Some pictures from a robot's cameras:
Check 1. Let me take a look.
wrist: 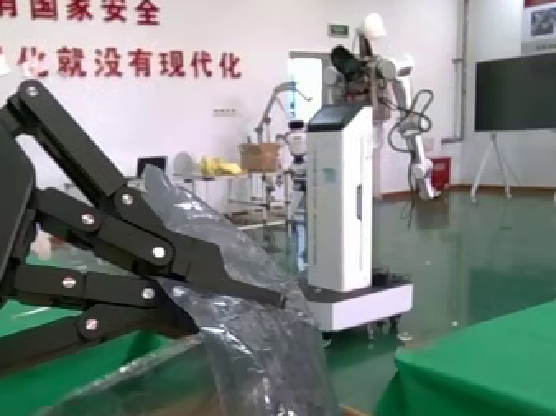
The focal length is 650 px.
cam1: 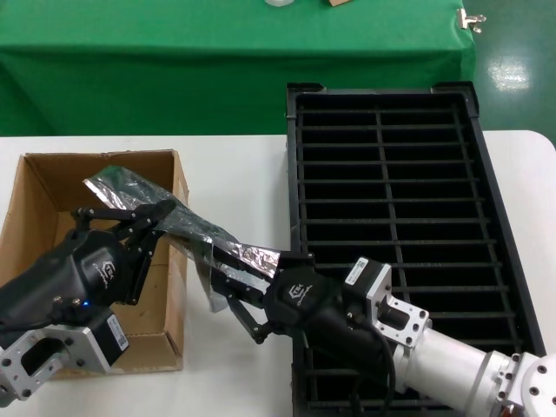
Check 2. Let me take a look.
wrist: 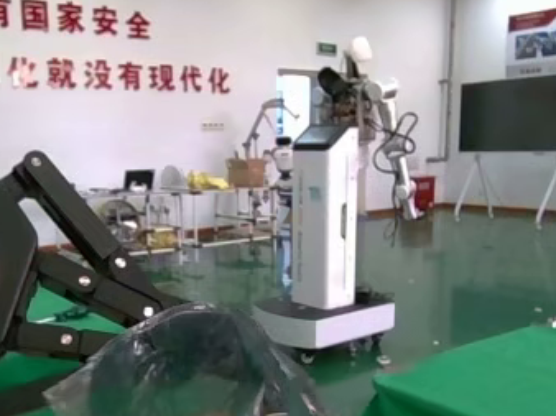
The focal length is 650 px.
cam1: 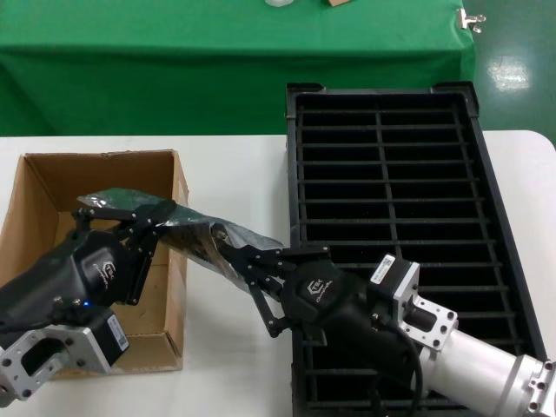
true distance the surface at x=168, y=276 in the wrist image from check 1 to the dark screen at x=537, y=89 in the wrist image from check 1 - 757 cm
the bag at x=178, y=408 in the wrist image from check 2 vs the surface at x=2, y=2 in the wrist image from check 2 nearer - The bag at x=178, y=408 in the wrist image from check 2
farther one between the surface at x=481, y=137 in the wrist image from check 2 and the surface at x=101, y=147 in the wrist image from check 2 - The surface at x=481, y=137 in the wrist image from check 2
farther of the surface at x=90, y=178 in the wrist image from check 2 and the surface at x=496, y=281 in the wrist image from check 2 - The surface at x=90, y=178 in the wrist image from check 2
